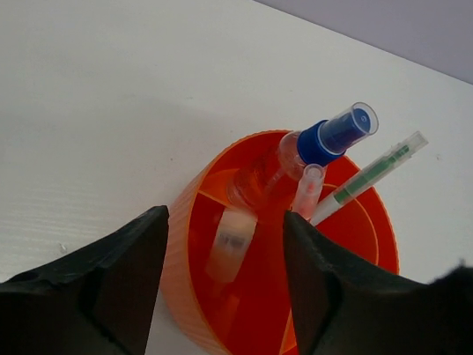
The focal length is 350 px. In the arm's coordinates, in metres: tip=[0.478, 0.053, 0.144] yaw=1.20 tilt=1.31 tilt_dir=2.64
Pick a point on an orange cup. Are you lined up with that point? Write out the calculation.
Orange cup: pixel (240, 321)
Where the gripper would land if it went straight down: (156, 262)
Gap right in the picture ≈ 0.053 m
Gap up in the picture ≈ -0.040 m
Picture right, in the arm's axes = (cos(yaw), sin(yaw)) = (cos(1.20), sin(1.20)) = (0.362, 0.932)
Picture up, in the arm's axes = (-sin(yaw), cos(yaw)) = (-0.932, 0.362)
Move = gap right · picture right + gap up · picture up = 0.053 · (0.362, 0.932) + (-0.040) · (-0.932, 0.362) = (0.056, 0.035) m
Target = tip + move = (0.478, 0.053) + (0.056, 0.035) = (0.534, 0.088) m
Length of the move = √(0.056² + 0.035²) = 0.066 m
Lined up (within 0.02 m)? 0.066 ≥ 0.02, so no
